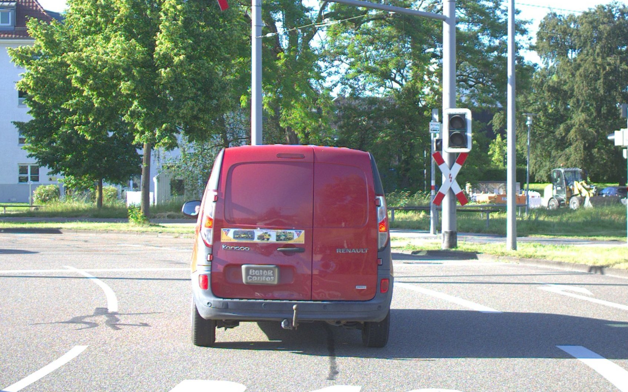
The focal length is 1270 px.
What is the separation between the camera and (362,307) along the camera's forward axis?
10.3 meters

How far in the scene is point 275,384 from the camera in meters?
9.27

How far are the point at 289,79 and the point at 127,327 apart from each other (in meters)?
32.2

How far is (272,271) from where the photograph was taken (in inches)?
403

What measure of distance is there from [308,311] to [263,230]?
74 cm

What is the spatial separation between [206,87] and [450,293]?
76.0ft

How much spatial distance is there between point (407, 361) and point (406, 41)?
47659 millimetres

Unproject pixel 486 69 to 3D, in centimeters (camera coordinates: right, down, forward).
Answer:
(815, -592, 5981)

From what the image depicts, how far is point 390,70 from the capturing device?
5481 cm

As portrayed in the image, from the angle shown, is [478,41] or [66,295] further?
[478,41]

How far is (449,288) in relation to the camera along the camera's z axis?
18068 mm

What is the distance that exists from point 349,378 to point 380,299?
91 cm

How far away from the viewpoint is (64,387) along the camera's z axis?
8.98m

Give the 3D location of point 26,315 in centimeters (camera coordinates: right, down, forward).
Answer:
(-304, 126, 1338)

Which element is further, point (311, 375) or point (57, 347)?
point (57, 347)

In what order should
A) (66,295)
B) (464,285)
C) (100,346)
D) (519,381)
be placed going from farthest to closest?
(464,285), (66,295), (100,346), (519,381)

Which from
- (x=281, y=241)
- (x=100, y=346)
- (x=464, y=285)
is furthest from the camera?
(x=464, y=285)

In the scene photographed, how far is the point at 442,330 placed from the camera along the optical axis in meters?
12.8

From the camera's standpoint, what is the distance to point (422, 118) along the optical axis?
57.7m

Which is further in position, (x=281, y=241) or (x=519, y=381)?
(x=281, y=241)

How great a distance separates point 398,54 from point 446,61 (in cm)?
358

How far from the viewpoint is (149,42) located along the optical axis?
129 ft

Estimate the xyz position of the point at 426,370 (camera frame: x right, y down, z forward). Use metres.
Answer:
(0.89, 1.37, 10.02)
